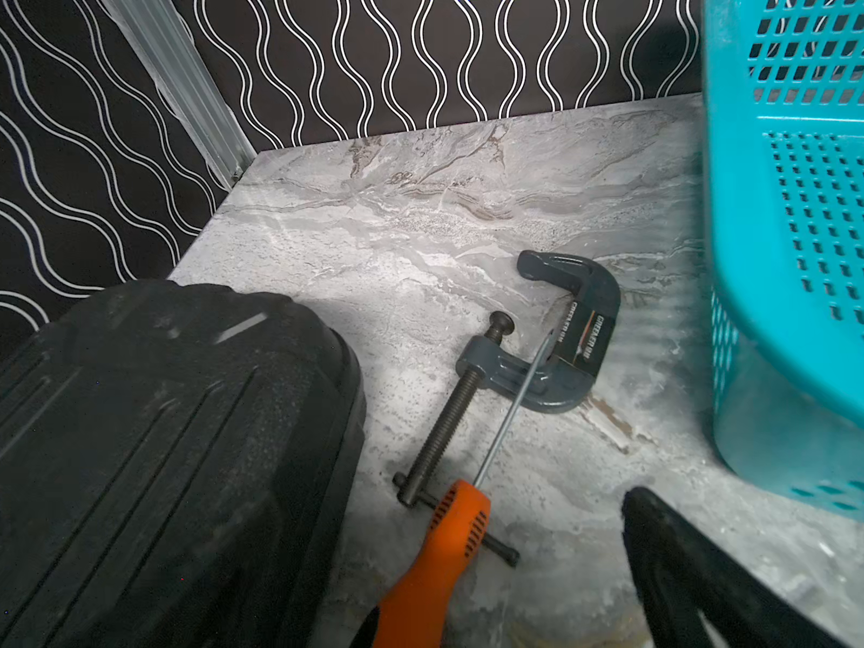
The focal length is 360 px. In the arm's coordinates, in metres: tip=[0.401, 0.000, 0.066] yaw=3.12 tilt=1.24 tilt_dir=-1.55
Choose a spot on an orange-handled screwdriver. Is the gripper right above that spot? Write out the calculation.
Orange-handled screwdriver: pixel (404, 622)
Spot straight below the gripper: (468, 547)
Gap right in the image ≈ -0.021 m
Gap up in the image ≈ -0.018 m
Image right, in the arm's axes = (cos(yaw), sin(yaw)) = (cos(3.12), sin(3.12)) = (-1.000, 0.022)
Image up, in the arm's axes = (-sin(yaw), cos(yaw)) = (-0.022, -1.000)
Move = gap right · image right + gap up · image up = -0.021 · (-1.000, 0.022) + (-0.018) · (-0.022, -1.000) = (0.021, 0.018) m
Target = tip + move = (0.401, 0.000) + (0.021, 0.018) = (0.422, 0.018) m
Distance to move = √(0.021² + 0.018²) = 0.028 m
Lined up (within 0.02 m)? 0.028 ≥ 0.02, so no
